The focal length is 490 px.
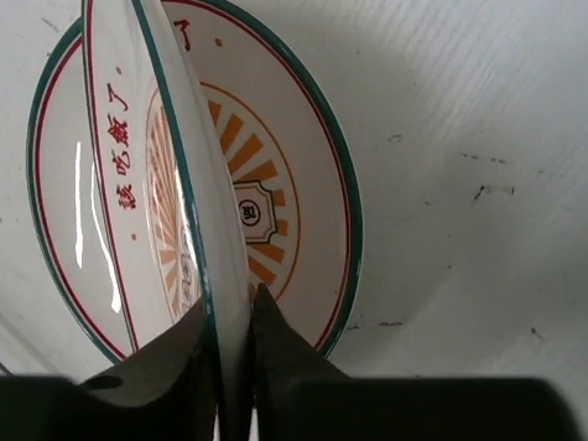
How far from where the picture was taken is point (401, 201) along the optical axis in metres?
0.20

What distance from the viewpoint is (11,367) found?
370 millimetres

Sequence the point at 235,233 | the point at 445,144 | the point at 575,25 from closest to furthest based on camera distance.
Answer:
the point at 235,233
the point at 575,25
the point at 445,144

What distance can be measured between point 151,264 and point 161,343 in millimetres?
118

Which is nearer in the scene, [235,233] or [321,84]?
[235,233]

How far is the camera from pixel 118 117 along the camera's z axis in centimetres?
20.0

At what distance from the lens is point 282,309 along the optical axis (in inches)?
8.35

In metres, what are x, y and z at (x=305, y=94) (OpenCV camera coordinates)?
(0.004, -0.045, 0.179)

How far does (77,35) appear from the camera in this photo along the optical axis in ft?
0.73

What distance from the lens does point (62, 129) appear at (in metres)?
0.25

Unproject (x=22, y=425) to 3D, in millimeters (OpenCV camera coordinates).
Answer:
(-18, 14, 31)

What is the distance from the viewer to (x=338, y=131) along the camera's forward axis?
17.5 centimetres

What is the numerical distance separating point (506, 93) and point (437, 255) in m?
0.06

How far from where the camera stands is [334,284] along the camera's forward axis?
19.2 centimetres

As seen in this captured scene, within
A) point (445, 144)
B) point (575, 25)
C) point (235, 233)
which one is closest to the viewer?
point (235, 233)

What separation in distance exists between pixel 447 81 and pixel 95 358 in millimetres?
271

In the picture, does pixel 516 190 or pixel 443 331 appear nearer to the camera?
pixel 516 190

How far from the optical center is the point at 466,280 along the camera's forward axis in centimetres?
19.0

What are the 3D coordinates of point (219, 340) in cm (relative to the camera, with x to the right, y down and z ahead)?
(-1.6, 2.5, 10.2)

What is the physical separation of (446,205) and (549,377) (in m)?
0.07

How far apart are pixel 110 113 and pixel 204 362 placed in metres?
0.14

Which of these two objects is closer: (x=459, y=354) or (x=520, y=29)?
(x=520, y=29)

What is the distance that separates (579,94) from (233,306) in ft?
0.43
